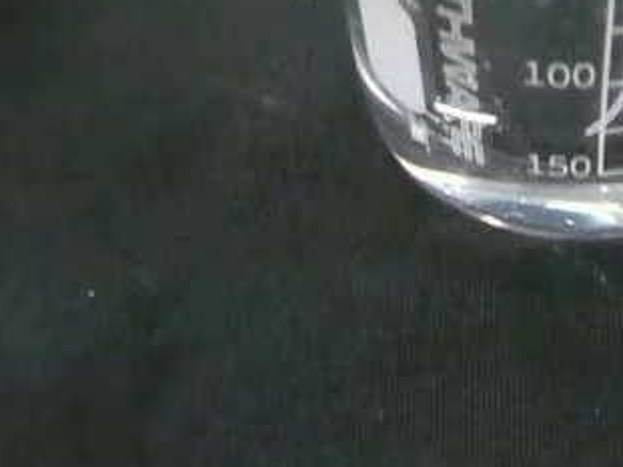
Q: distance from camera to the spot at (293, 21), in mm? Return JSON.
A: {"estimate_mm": 192}
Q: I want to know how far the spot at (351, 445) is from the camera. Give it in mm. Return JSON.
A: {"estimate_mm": 152}
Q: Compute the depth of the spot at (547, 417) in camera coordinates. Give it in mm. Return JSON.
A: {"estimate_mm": 150}
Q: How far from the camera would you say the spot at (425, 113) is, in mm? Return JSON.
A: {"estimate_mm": 150}
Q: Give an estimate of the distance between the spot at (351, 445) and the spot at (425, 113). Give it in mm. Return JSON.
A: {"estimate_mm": 42}
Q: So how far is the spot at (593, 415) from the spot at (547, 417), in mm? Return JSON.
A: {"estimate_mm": 6}
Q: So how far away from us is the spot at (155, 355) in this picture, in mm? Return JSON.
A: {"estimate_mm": 163}
